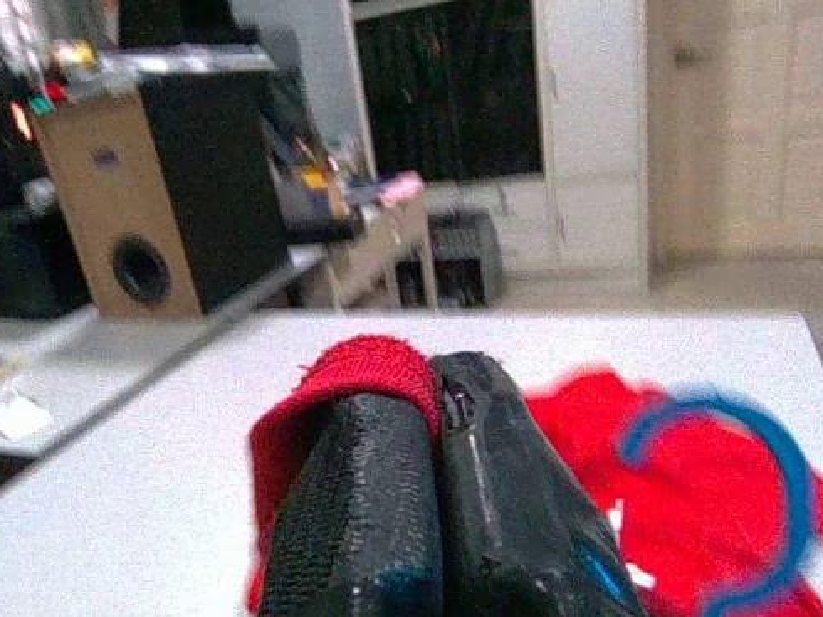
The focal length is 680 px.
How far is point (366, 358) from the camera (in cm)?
8.3
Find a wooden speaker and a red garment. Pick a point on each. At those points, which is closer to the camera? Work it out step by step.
Wooden speaker: pixel (158, 170), depth ≈ 93.3 cm
Red garment: pixel (702, 503), depth ≈ 44.7 cm
Comparison: 44.7 < 93.3
Closer: red garment
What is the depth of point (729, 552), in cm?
40.0
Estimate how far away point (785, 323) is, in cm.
71.4
